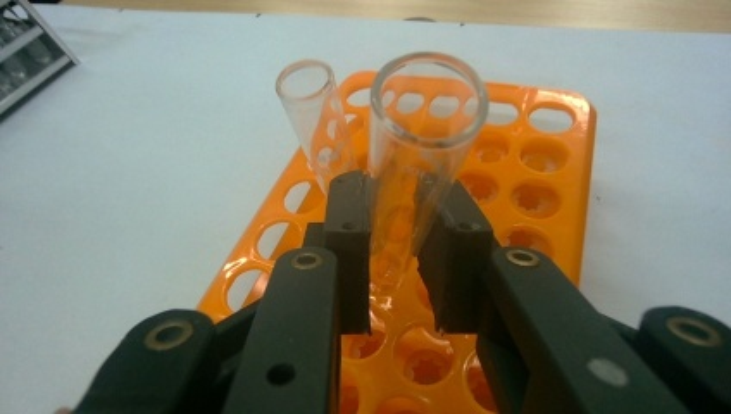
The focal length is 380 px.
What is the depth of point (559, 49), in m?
0.262
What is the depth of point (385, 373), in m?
0.114
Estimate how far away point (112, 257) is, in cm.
22.3
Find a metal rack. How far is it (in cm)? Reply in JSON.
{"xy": [37, 56], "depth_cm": 34.9}
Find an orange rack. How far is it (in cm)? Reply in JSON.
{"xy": [412, 371], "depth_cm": 11.5}
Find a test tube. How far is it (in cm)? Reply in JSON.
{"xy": [307, 94], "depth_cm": 9.8}
